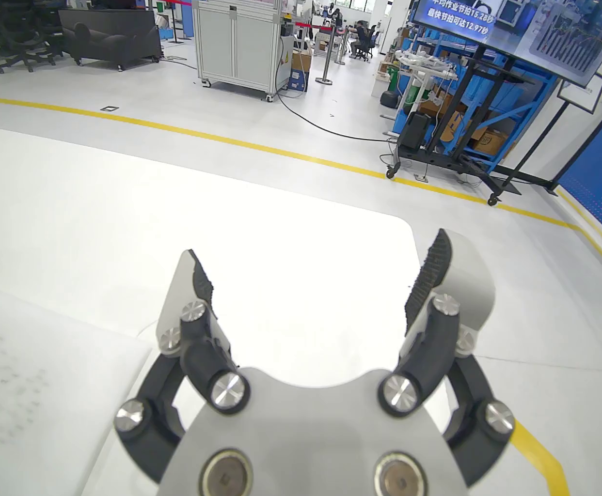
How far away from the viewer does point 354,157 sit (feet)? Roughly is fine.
7 feet, roughly.
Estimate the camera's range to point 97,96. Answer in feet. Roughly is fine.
Close to 7 feet.
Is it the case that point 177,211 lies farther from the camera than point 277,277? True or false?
True
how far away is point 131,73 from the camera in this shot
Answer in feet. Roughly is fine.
Roughly 9 feet from the viewpoint.
